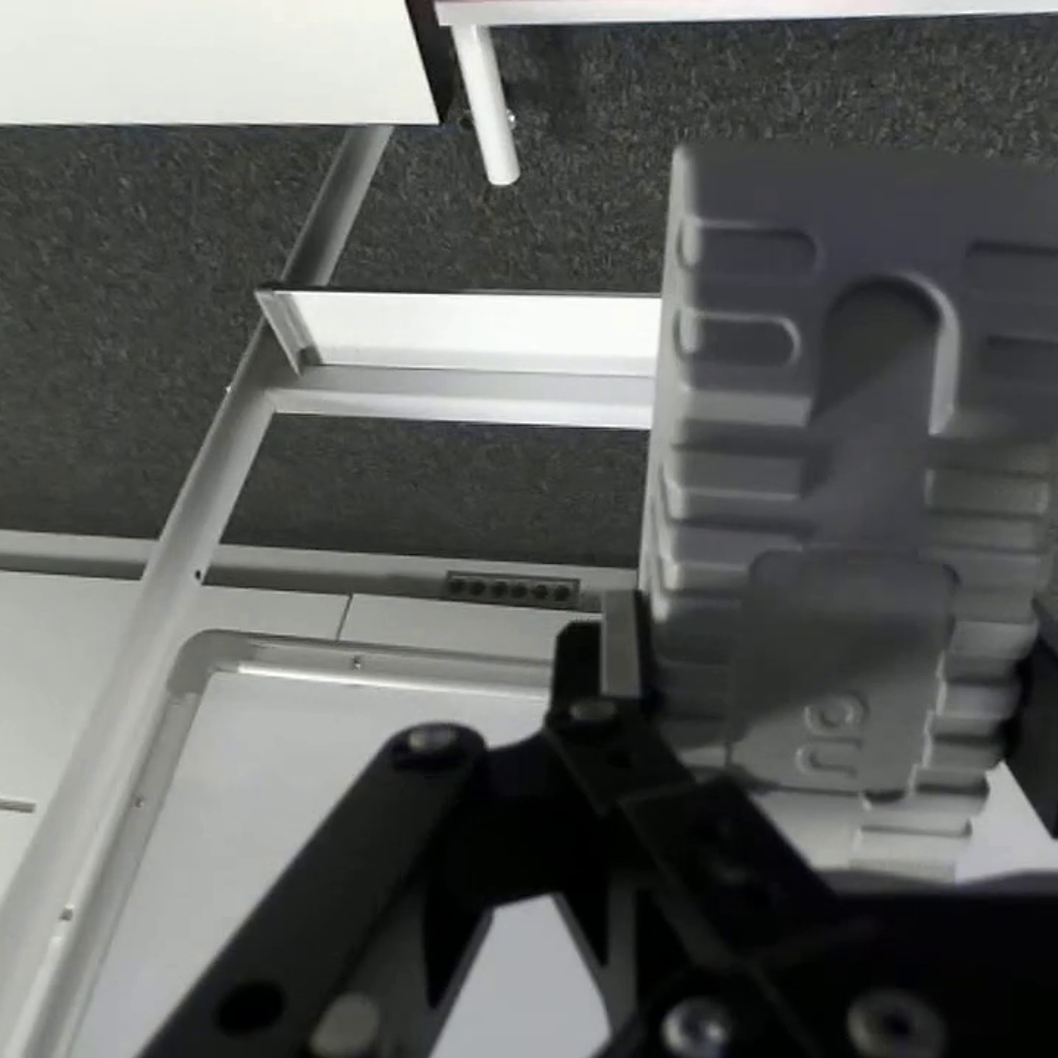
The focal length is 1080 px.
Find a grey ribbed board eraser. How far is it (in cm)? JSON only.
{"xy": [875, 288], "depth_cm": 13.4}
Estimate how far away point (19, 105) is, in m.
0.46
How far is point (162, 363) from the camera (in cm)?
177.1
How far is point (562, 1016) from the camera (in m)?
0.52
